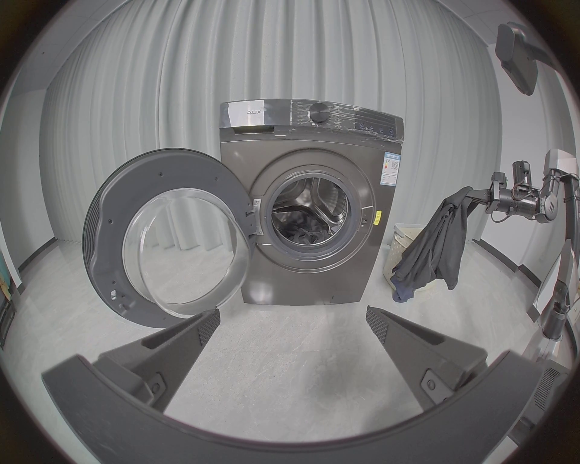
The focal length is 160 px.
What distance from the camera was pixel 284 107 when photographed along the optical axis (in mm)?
373

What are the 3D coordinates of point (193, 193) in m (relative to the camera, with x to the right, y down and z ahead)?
(-0.210, -0.082, 0.302)

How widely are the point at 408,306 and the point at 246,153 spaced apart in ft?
3.48

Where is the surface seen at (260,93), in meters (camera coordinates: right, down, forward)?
(-0.178, -0.828, 0.739)

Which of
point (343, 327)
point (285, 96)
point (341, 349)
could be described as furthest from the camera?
point (285, 96)

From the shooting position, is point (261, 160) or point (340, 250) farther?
point (340, 250)

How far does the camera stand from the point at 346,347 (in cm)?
53.2

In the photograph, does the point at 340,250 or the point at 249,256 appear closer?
the point at 249,256

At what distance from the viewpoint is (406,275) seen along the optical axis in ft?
2.17

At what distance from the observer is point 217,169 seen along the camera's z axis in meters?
0.33

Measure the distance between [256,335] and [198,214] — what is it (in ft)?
2.87

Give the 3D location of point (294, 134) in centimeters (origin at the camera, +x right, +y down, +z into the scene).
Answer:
(1.3, -27.9, 40.5)

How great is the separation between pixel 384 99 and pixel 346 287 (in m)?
1.25

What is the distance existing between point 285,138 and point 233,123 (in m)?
0.16

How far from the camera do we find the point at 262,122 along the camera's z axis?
0.38m

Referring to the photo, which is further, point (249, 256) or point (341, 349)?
point (341, 349)

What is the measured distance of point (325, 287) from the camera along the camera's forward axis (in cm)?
66.7

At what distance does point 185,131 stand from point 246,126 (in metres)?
0.75

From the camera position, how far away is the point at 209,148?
0.85 metres

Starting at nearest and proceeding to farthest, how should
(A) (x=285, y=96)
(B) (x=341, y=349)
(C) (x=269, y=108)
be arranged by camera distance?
(C) (x=269, y=108) < (B) (x=341, y=349) < (A) (x=285, y=96)

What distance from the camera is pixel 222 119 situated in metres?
0.38

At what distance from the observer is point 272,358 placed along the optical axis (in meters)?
0.50

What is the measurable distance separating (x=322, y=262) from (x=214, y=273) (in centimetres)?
69.1
